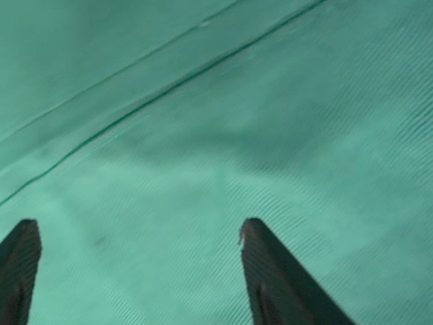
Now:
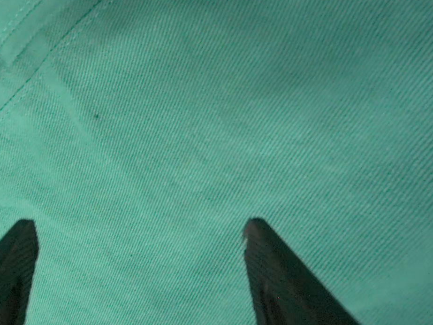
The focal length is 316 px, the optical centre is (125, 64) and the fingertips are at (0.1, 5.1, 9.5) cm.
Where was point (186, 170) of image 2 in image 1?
[198, 296]
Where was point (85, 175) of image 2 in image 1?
[76, 297]
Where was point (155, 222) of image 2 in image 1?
out of view
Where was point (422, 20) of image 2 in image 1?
out of view
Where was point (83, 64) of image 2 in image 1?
[90, 186]
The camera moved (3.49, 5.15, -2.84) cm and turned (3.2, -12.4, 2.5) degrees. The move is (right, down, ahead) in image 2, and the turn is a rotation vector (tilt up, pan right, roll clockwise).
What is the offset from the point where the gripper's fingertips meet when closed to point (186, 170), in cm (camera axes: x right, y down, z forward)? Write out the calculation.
Same point in image 1: (198, 296)
Lens distortion: small
Without the rotation = (198, 296) rotated by (-3.2, 12.4, -2.5) degrees = (293, 341)
Parallax in y = 341 - 170 = 171 px
Pixels from centre = 341 - 64 = 277 px
Depth = (focal length × move down - pixels from centre × move ahead) / parallax = (316 × 5.15 - 277 × (-2.84)) / 171 = (1627.4 - (-786.68)) / 171 = 2414.08 / 171 = 14.1 cm
Right of the camera ≈ 2.7 cm
Down from the camera ≈ 4.5 cm
From the fingertips = (right, down, depth) - fingertips = (2.7, 4.5, 14.1) - (0.1, 5.1, 9.5) = (2.6, -0.6, 4.6) cm
Between the fingers? no
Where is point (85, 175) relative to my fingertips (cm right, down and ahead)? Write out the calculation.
Same point in image 1: (76, 297)
Lens distortion: small
Without the rotation = (76, 297) rotated by (-3.2, 12.4, -2.5) degrees = (155, 324)
Parallax in y = 324 - 175 = 149 px
Pixels from centre = 324 - 64 = 260 px
Depth = (focal length × move down - pixels from centre × move ahead) / parallax = (316 × 5.15 - 260 × (-2.84)) / 149 = (1627.4 - (-738.4)) / 149 = 2365.8 / 149 = 15.9 cm
Right of the camera ≈ -2.0 cm
Down from the camera ≈ 5.2 cm
From the fingertips = (right, down, depth) - fingertips = (-2.0, 5.2, 15.9) - (0.1, 5.1, 9.5) = (-2.1, 0.1, 6.4) cm
Between the fingers? no
